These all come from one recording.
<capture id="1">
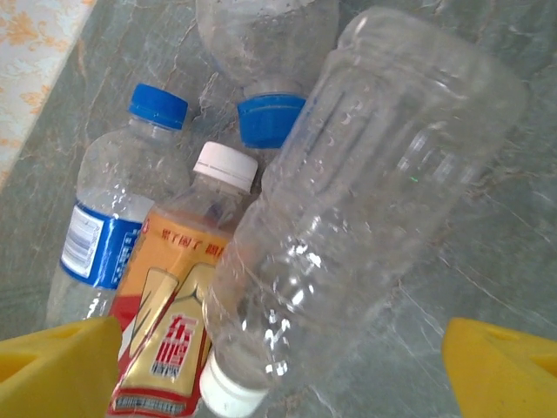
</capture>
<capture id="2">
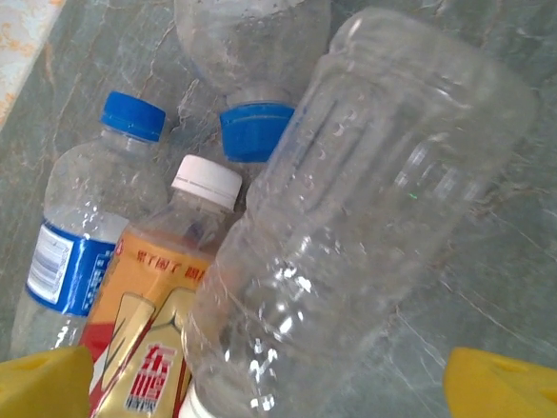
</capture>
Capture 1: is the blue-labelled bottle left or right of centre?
Left.
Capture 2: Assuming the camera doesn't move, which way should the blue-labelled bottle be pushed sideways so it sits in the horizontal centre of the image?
Right.
